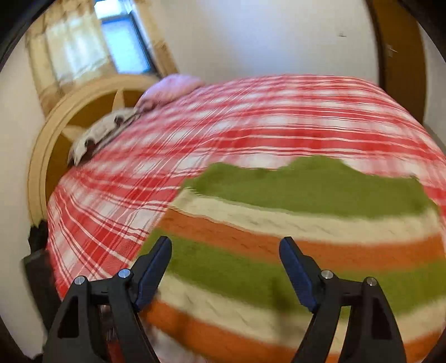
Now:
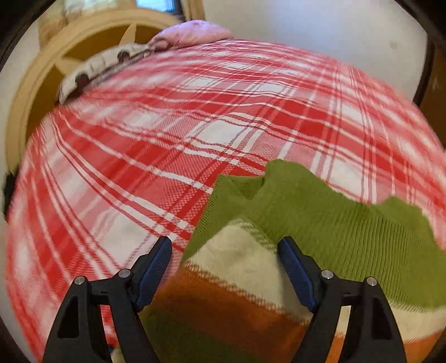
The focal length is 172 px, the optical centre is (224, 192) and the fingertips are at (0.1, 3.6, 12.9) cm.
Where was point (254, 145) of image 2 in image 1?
[206, 163]
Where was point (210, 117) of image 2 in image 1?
[185, 155]
